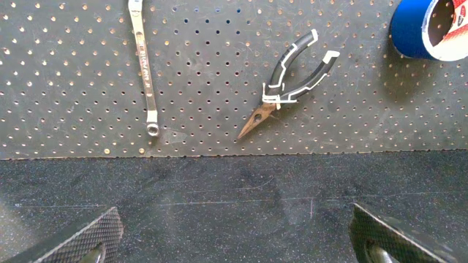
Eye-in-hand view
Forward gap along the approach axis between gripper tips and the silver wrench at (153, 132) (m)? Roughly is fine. The silver wrench at (153, 132) is 0.23 m ahead.
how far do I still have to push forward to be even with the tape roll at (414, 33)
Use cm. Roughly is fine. That'd be 25 cm.
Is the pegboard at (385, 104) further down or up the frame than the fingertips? The pegboard at (385, 104) is further up in the frame.
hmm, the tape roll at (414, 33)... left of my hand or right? It's right for the tape roll at (414, 33).
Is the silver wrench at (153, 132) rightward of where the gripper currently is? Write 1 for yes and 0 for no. 0
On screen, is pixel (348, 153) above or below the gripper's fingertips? Pixel (348, 153) appears above the gripper's fingertips in the image.
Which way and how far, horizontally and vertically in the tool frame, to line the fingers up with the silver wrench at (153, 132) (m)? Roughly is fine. Shift 0.13 m left and 0.08 m down.
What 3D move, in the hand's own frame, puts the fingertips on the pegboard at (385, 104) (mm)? It's 222 mm right, 49 mm down and 286 mm forward in the gripper's frame.
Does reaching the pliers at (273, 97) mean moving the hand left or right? Right, judging by the image.
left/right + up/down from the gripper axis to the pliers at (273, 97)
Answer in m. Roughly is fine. The in-plane displacement from the gripper axis to the pliers at (273, 97) amounts to 0.04 m right and 0.02 m down.
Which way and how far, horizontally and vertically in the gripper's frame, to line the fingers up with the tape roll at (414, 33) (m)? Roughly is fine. Go 0.21 m right and 0.05 m up.
